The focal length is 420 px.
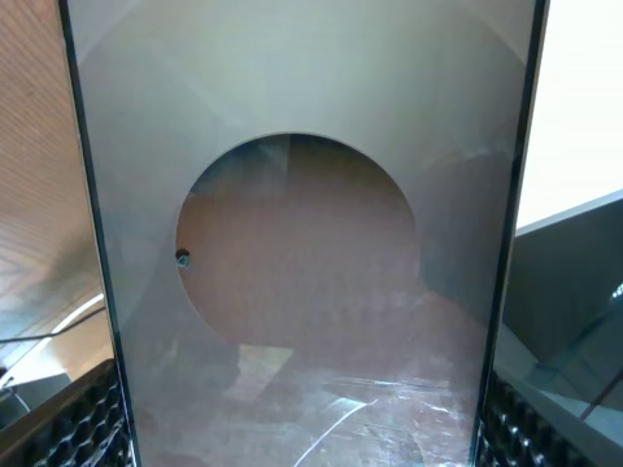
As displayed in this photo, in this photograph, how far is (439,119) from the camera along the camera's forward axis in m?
0.07

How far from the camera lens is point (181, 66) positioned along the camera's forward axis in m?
0.07

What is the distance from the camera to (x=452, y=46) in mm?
71

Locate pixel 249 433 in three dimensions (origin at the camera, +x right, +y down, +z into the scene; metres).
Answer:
(-0.014, 0.046, 0.095)

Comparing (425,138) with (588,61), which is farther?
(588,61)

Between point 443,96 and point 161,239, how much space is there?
0.06 meters

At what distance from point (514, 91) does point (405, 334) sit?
50 millimetres

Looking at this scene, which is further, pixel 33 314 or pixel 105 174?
pixel 33 314

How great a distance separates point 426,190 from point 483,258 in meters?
0.02

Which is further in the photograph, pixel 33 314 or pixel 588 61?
pixel 33 314

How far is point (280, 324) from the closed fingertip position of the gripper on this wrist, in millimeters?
18

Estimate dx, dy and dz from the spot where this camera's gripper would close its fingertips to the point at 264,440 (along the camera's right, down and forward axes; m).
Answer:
(-0.010, 0.013, 0.001)

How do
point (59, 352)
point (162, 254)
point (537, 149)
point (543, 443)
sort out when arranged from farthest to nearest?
point (59, 352) → point (537, 149) → point (162, 254) → point (543, 443)

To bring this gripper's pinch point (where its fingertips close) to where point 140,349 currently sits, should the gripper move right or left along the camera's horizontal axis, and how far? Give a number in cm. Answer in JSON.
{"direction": "left", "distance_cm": 3.6}

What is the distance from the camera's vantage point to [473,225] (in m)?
0.08

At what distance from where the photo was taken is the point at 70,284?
583 millimetres

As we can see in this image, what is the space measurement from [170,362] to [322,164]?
0.05m

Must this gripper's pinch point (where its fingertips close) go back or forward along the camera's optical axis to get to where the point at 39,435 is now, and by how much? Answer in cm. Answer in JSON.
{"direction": "back", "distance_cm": 3.1}

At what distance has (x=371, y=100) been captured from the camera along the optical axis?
0.245 ft

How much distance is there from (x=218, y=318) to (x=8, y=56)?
255mm

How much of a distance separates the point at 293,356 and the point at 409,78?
5.9 cm

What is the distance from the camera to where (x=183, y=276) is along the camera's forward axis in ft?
0.28

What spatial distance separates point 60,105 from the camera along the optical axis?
11.99 inches

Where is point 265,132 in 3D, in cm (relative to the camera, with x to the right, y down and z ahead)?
(-0.8, -1.8, 7.7)

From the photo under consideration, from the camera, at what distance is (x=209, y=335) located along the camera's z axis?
8.9 centimetres

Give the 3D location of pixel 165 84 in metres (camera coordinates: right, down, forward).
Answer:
(-0.026, -0.027, 0.075)

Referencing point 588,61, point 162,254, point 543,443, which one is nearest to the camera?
point 543,443
